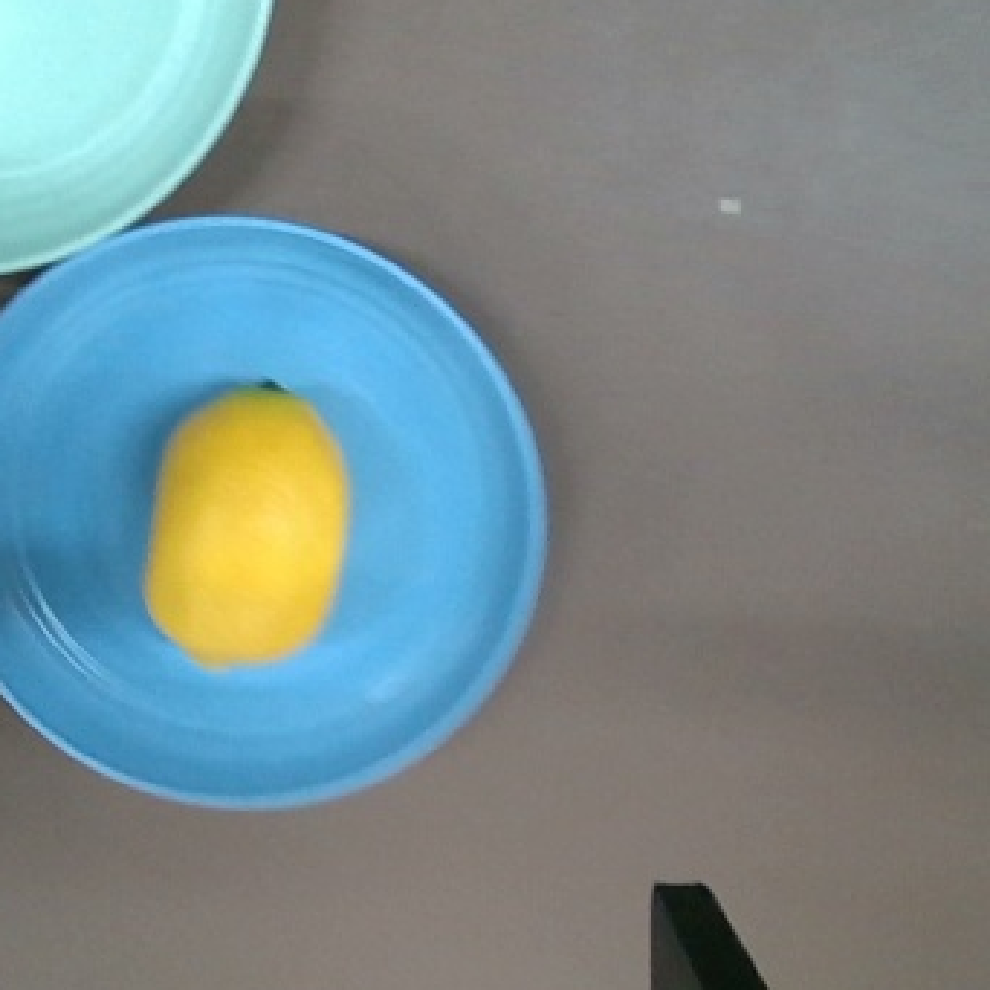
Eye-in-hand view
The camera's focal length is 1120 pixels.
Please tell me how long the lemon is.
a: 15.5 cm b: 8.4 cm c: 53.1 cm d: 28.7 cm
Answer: b: 8.4 cm
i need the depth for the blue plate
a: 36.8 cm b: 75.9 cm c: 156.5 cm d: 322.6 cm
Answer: a: 36.8 cm
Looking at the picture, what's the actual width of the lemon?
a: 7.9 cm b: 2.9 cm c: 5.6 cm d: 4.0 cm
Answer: c: 5.6 cm
